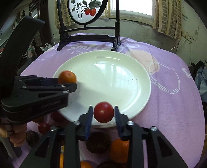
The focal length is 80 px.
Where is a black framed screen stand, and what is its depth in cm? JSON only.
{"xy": [89, 37], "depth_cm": 36.4}
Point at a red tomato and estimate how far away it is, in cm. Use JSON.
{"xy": [104, 112], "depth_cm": 10.0}
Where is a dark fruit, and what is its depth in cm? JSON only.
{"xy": [97, 141], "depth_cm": 10.9}
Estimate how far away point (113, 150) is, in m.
0.091
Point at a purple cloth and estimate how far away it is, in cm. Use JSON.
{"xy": [168, 103], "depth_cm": 15.6}
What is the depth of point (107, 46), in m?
0.353
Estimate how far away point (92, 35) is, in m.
0.350
